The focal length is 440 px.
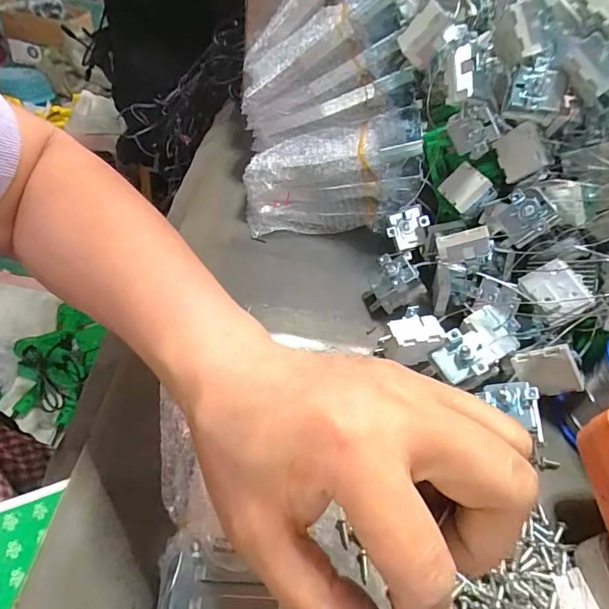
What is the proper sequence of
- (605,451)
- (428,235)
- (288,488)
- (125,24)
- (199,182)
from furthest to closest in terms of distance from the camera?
(125,24)
(199,182)
(428,235)
(605,451)
(288,488)

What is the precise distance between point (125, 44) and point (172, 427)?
3.033 feet

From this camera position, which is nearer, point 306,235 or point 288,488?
point 288,488

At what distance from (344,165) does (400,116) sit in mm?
80

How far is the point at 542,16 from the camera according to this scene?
1.018 ft

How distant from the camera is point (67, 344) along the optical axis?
1080 mm

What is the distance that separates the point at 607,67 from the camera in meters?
0.29

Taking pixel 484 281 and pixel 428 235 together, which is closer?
pixel 484 281

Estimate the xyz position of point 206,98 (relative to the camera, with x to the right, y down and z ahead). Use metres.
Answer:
(-0.136, -0.287, 0.607)

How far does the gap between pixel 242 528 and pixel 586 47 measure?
35.2 centimetres

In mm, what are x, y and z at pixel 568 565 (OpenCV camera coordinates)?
(138, 137, 234)

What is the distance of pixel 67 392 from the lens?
103.6 cm

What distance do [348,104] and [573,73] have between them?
0.18 metres

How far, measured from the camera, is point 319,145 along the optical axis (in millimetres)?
397

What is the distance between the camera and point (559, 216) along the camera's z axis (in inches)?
12.48

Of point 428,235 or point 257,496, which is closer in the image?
point 257,496

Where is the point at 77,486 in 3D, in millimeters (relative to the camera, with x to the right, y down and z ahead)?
(-119, 96, 230)

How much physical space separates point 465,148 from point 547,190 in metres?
0.07

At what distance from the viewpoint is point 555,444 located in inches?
11.39

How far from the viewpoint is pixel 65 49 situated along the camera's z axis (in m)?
2.01

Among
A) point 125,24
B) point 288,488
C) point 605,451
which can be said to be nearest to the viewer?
point 288,488

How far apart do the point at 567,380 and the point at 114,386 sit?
0.30m

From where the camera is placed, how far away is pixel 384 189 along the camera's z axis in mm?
394
